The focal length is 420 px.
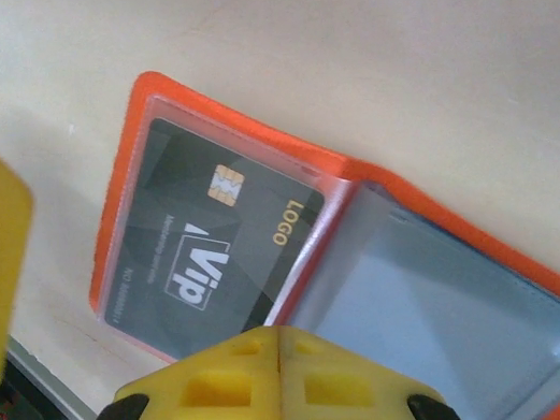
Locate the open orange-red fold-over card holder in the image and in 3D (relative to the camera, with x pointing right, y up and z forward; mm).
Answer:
(446, 316), at (44, -28, 114)

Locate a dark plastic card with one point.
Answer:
[212,241]

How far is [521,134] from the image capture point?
10.1 centimetres

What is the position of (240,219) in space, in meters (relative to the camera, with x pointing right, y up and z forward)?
(-0.012, -0.003, 0.126)

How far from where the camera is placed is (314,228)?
0.12 meters

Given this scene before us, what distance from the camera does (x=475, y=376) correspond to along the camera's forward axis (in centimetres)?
11.3

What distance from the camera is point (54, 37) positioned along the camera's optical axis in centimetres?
17.8

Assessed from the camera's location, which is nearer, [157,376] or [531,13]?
[157,376]

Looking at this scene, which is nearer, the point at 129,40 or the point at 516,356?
the point at 516,356

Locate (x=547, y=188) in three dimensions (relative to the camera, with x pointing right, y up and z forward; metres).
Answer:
(0.064, 0.005, 0.101)

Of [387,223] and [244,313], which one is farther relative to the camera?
[244,313]

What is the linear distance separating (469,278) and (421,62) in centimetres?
5.7

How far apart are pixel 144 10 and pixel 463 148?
0.12 metres

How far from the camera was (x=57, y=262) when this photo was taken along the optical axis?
0.23 m

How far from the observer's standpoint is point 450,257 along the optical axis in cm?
11.1

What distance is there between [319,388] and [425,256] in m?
0.05

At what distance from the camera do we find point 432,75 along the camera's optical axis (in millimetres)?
107

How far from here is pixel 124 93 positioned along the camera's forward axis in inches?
6.52

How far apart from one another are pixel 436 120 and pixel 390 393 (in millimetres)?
72
